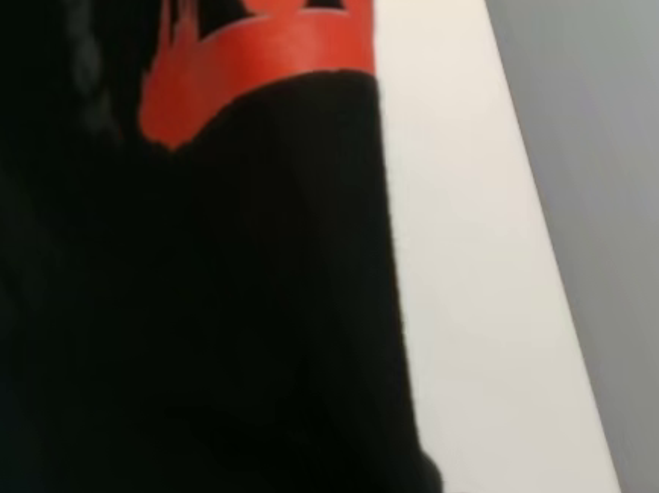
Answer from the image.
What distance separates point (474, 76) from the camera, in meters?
The camera is 0.502 m from point (474, 76).

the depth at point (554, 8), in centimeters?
Around 54.9 cm.

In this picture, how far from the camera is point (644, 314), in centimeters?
It's roughly 56.3 cm from the lens.

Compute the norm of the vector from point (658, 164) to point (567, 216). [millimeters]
Approximately 79 mm.

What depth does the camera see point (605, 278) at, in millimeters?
I'd say 579 mm.

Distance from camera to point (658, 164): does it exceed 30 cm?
yes

